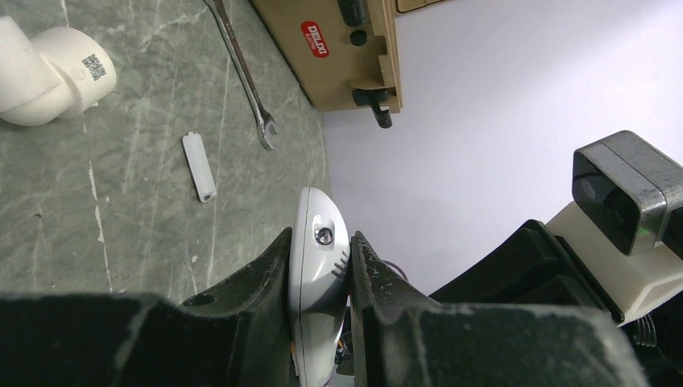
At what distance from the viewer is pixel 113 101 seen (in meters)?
0.23

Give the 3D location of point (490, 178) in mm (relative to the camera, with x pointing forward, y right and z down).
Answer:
(743, 322, -37)

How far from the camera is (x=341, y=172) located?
2.652 ft

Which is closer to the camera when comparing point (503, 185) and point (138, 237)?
point (138, 237)

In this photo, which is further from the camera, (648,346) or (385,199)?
(385,199)

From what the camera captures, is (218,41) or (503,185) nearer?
(218,41)

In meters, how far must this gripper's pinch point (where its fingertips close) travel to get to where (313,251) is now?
0.04

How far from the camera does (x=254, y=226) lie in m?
0.41

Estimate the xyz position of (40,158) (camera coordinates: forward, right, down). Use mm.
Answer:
(182, -159, -20)

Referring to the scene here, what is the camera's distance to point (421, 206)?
2.550 ft

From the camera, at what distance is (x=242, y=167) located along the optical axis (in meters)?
0.40

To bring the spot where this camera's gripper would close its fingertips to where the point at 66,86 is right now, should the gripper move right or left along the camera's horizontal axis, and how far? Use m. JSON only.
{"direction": "left", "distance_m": 0.126}

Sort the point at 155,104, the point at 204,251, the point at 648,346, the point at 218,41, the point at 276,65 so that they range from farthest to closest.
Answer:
the point at 276,65 > the point at 218,41 > the point at 204,251 > the point at 155,104 > the point at 648,346

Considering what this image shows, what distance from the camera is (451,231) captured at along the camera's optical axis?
768 mm

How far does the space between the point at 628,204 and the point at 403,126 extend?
0.65m

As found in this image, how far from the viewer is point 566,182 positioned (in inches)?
28.16

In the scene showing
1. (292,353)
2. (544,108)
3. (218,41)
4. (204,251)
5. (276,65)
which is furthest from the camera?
(544,108)

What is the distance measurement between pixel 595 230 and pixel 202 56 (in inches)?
13.60

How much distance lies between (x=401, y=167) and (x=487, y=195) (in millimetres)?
194

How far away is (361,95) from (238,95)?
0.26m

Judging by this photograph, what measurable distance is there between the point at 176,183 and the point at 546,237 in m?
0.26

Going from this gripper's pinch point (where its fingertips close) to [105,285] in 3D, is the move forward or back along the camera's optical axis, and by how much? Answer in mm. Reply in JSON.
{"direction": "forward", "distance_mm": 62}

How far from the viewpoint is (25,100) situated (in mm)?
150

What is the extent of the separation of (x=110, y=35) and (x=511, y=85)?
72.0 centimetres

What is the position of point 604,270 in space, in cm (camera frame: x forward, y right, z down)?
(16.0, 12.3, 3.5)

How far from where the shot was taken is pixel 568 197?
2.350ft

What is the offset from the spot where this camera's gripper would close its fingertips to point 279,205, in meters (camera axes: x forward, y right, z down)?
(0.341, -0.081, -0.003)
